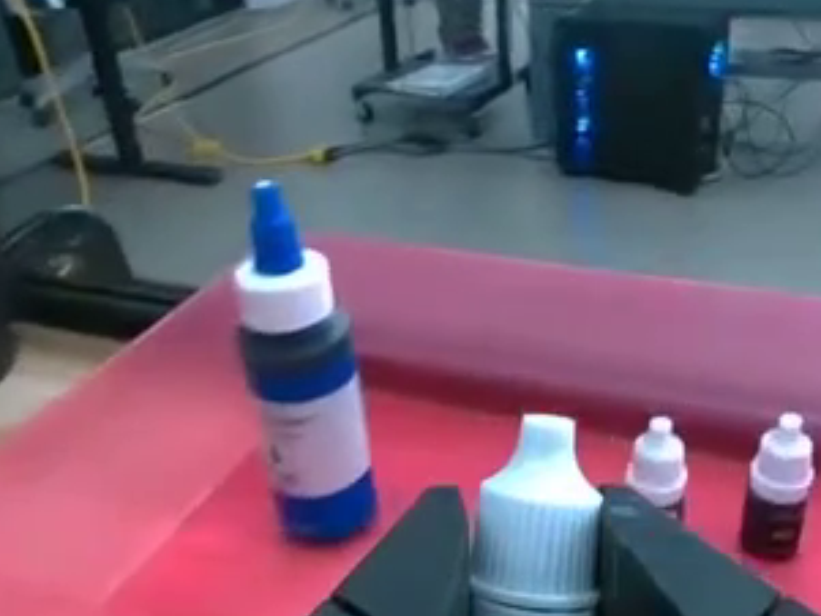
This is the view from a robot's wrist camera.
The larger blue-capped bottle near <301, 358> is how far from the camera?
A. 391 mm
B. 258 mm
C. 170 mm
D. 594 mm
B. 258 mm
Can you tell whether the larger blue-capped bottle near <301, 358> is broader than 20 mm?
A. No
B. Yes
B. Yes
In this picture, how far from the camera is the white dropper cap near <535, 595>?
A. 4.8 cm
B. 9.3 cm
B. 9.3 cm
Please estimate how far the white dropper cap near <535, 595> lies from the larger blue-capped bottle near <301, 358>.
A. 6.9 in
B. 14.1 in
A. 6.9 in
